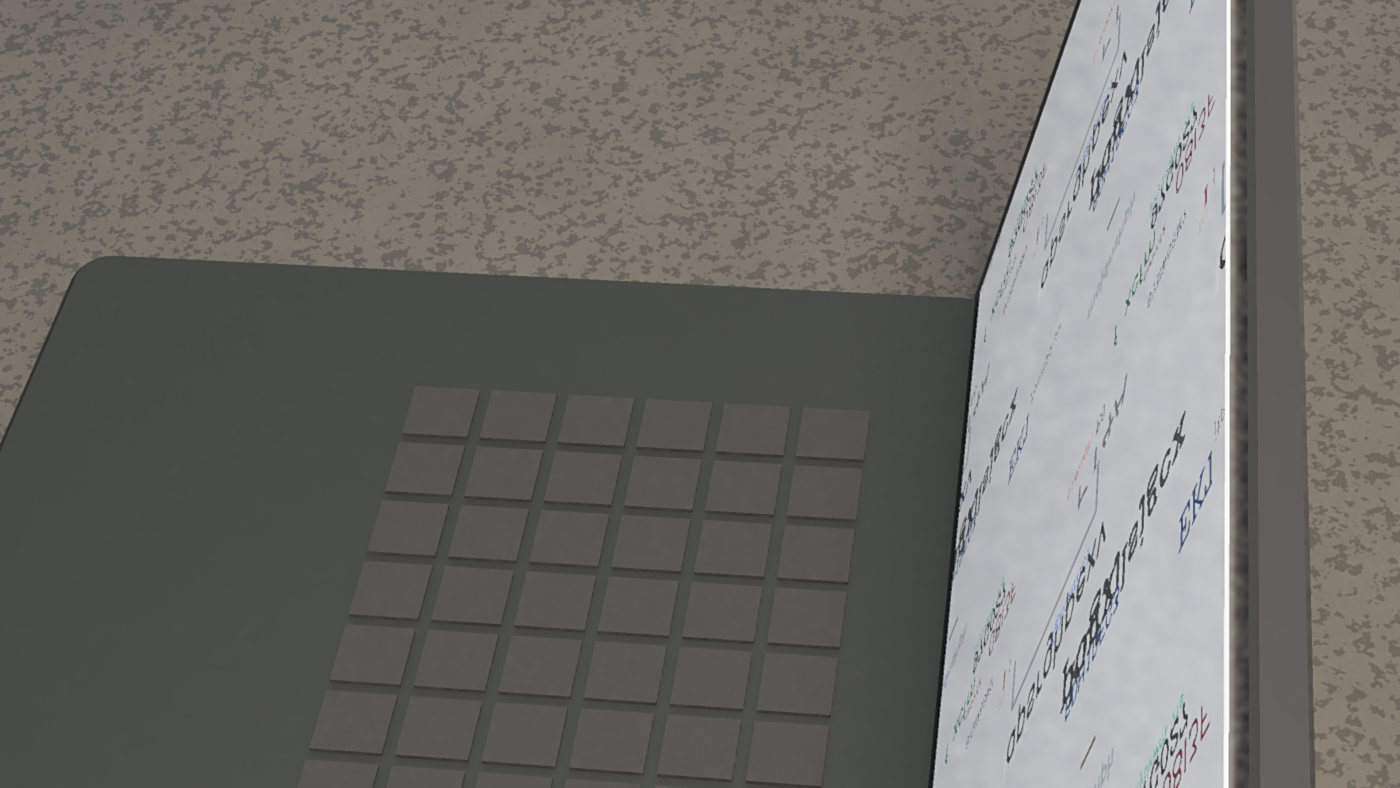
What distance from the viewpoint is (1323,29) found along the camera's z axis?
0.770 m

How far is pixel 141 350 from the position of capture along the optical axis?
2.258 feet

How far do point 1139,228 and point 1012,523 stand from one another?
88mm

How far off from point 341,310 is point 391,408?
0.128ft

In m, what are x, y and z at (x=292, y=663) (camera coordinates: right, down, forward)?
(-0.091, 0.060, 0.613)

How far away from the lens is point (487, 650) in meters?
0.611

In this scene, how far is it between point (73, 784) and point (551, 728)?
0.103 m

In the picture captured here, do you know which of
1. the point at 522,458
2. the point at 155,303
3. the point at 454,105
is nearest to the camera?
the point at 522,458

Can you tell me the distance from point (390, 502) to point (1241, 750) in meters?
0.346

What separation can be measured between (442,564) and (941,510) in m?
0.115

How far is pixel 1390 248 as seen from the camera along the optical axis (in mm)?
705

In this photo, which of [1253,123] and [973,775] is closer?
[1253,123]

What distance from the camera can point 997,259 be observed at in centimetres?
65.3

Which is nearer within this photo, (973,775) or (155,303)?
(973,775)

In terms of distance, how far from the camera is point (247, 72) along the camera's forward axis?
785 mm

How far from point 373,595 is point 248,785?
0.056 meters

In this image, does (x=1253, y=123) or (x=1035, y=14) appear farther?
(x=1035, y=14)

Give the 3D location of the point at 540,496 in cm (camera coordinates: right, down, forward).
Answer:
(-3.7, 2.4, 64.5)

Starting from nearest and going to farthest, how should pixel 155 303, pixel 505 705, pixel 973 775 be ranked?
pixel 973 775 < pixel 505 705 < pixel 155 303

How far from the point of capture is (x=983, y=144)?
2.440ft

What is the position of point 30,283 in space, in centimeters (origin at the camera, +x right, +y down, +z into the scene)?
(-17.6, -2.9, 72.7)

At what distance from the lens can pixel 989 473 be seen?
587 millimetres

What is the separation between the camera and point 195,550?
0.639 meters
